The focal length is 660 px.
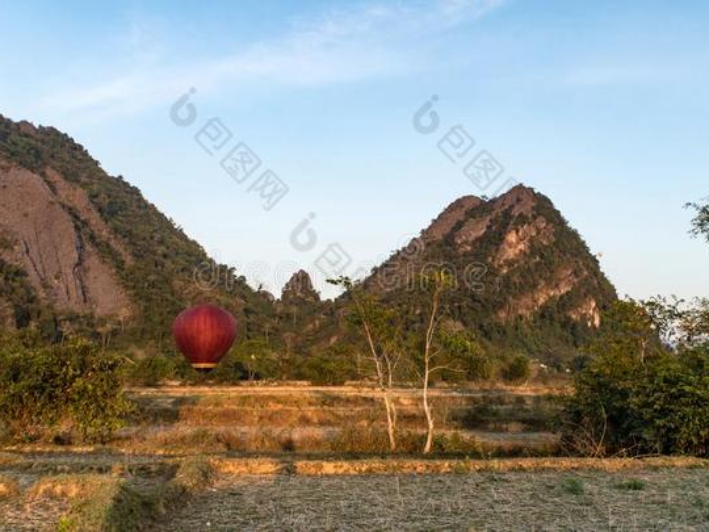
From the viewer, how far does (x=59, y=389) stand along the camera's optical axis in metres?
19.1

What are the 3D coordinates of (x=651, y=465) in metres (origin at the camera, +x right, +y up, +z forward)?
(6.59, -4.43, 14.81)

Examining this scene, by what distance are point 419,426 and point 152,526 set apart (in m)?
20.3

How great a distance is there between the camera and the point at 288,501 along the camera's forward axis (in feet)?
34.4

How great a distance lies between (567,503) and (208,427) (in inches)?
729

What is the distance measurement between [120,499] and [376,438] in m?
12.1

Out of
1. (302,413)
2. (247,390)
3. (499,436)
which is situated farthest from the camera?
(247,390)

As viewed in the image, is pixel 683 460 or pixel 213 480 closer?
pixel 213 480

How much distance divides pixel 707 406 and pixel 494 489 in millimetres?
7310

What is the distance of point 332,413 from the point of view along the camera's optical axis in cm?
3075

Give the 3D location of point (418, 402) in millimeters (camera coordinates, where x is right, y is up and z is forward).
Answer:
(3277, -7042, 34266)

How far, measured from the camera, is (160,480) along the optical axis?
1243 cm

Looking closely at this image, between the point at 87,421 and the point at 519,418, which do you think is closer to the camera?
the point at 87,421

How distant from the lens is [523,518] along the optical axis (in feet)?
30.2

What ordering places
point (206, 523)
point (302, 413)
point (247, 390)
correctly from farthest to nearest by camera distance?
point (247, 390) > point (302, 413) > point (206, 523)

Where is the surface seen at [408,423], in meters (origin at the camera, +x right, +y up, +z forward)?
(2.35, -6.82, 28.77)

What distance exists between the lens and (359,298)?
67.1ft

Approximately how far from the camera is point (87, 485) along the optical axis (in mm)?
10030

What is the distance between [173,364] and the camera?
183ft

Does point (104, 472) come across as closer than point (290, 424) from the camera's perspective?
Yes

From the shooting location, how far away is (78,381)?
1897 cm

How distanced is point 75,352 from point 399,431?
33.5ft

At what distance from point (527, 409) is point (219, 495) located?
2450 centimetres
